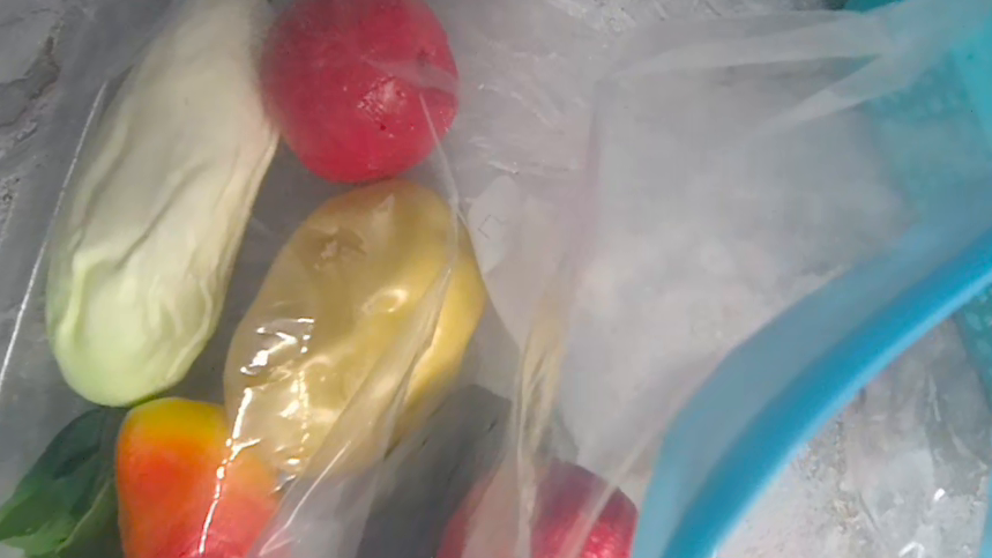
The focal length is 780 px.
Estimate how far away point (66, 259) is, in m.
0.220
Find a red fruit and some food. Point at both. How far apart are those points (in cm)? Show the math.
Red fruit: pixel (355, 73), depth ~ 23.3 cm
Food: pixel (147, 231), depth ~ 22.2 cm
Gap across the image ~ 7.3 cm
Depth gap = 23.3 - 22.2 = 1.1 cm
Total distance = sqrt(gap across the image**2 + depth gap**2) = sqrt(7.3**2 + 1.1**2) = 7.4 cm
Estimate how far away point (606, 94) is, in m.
0.299
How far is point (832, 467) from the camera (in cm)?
29.9
